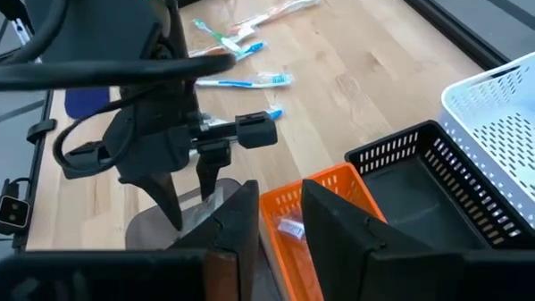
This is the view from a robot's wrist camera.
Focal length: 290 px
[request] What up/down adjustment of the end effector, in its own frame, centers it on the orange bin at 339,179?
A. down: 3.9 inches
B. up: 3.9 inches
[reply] A. down: 3.9 inches
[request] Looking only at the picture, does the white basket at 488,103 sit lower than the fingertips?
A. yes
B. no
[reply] B. no
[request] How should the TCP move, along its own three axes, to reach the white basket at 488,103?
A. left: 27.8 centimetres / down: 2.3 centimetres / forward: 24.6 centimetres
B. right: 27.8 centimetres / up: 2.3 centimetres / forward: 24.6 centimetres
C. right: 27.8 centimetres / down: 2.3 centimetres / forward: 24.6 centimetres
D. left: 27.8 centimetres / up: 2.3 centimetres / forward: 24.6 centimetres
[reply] C. right: 27.8 centimetres / down: 2.3 centimetres / forward: 24.6 centimetres
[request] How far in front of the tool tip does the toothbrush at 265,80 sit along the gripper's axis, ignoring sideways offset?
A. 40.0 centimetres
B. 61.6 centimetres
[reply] A. 40.0 centimetres
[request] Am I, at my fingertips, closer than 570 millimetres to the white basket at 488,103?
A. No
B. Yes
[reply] B. Yes
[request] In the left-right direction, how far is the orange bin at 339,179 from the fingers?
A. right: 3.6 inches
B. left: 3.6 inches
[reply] A. right: 3.6 inches
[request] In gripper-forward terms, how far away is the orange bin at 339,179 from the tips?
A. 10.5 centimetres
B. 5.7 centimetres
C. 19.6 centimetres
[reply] C. 19.6 centimetres
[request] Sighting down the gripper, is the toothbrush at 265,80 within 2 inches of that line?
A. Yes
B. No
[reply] A. Yes
